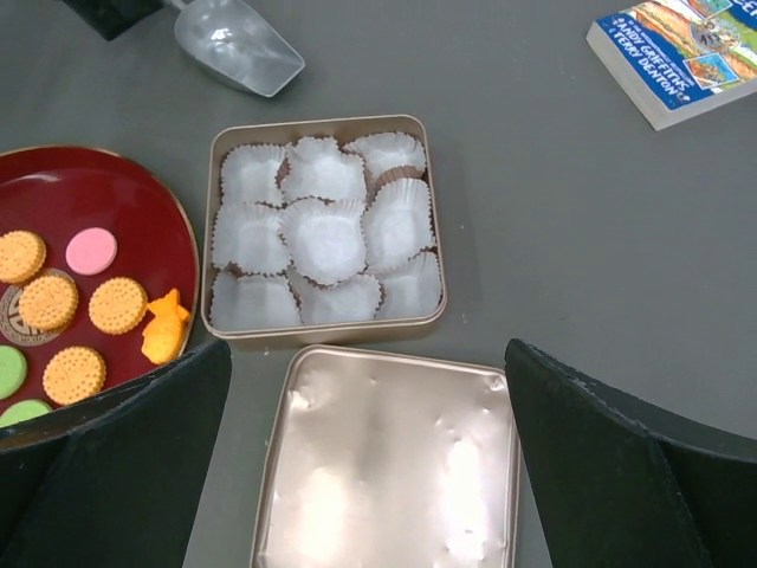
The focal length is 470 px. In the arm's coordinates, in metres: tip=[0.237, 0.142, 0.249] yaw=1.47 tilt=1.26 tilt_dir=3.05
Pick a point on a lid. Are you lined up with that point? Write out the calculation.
Lid: pixel (390, 475)
Where the gripper would land if it went straight down: (381, 426)
Gap right in the picture ~ 0.007 m
Gap up in the picture ~ -0.036 m
Picture right, in the arm's axes = (cos(yaw), sin(yaw)) = (cos(1.47), sin(1.47)) = (0.101, 0.995)
Picture up, in the arm's axes = (-sin(yaw), cos(yaw)) = (-0.995, 0.101)
Move = gap right * picture right + gap up * picture up = 0.007 * (0.101, 0.995) + (-0.036) * (-0.995, 0.101) = (0.037, 0.003) m
Target = tip + move = (0.237, 0.142) + (0.037, 0.003) = (0.274, 0.145) m
Length of the move = sqrt(0.037**2 + 0.003**2) = 0.037 m
Lined up (within 0.02 m)? 0.037 >= 0.02, so no
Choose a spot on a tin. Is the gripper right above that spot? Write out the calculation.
Tin: pixel (325, 335)
Where the gripper would land if it went straight down: (381, 426)
Gap right in the picture ~ -0.043 m
Gap up in the picture ~ 0.065 m
Picture right, in the arm's axes = (cos(yaw), sin(yaw)) = (cos(1.47), sin(1.47)) = (0.101, 0.995)
Picture up, in the arm's axes = (-sin(yaw), cos(yaw)) = (-0.995, 0.101)
Move = gap right * picture right + gap up * picture up = -0.043 * (0.101, 0.995) + 0.065 * (-0.995, 0.101) = (-0.069, -0.036) m
Target = tip + move = (0.237, 0.142) + (-0.069, -0.036) = (0.168, 0.106) m
Length of the move = sqrt((-0.069)**2 + (-0.036)**2) = 0.078 m
Lined up (within 0.02 m)? 0.078 >= 0.02, so no
